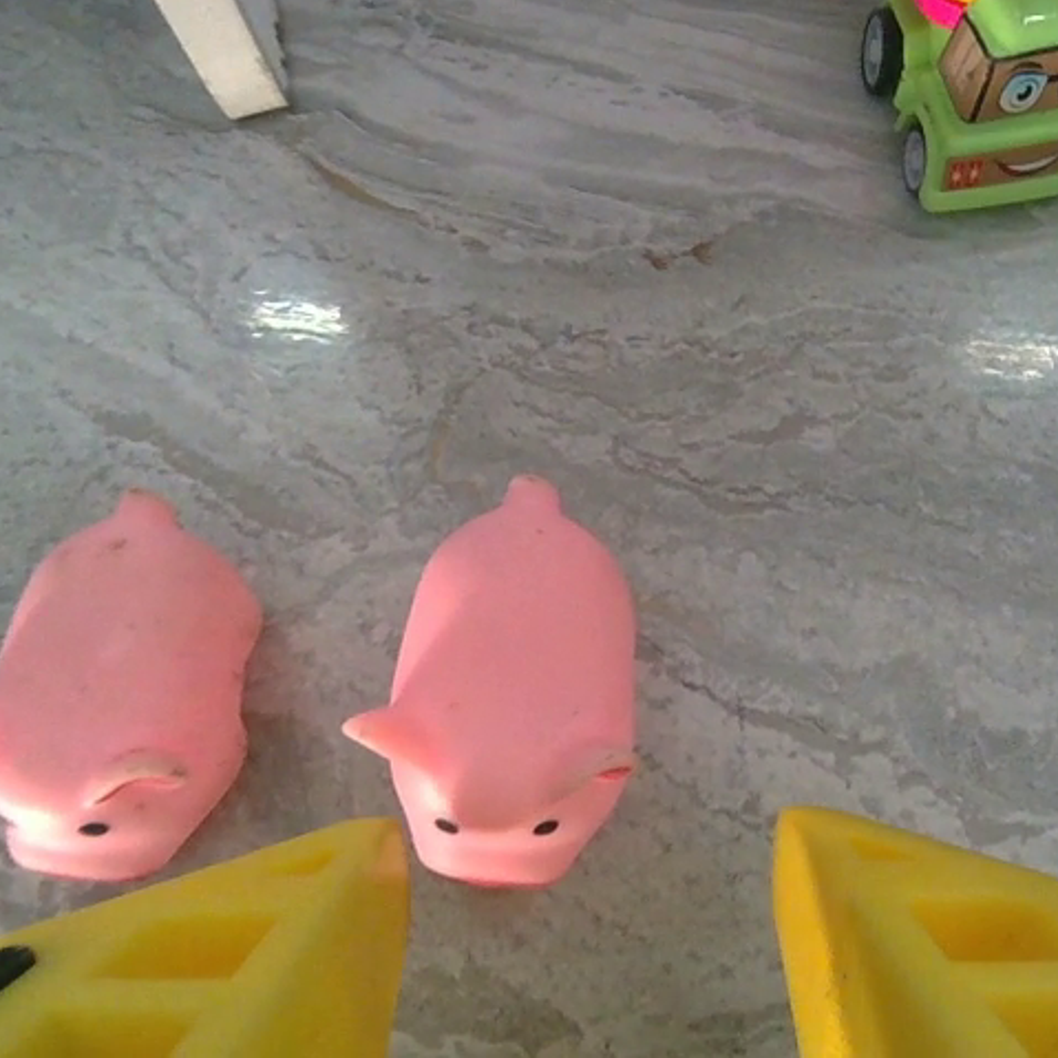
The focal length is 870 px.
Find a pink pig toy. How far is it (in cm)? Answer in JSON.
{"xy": [104, 736], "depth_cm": 10.1}
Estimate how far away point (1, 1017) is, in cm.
5.7
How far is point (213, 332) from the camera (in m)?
0.146
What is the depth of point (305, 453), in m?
0.138
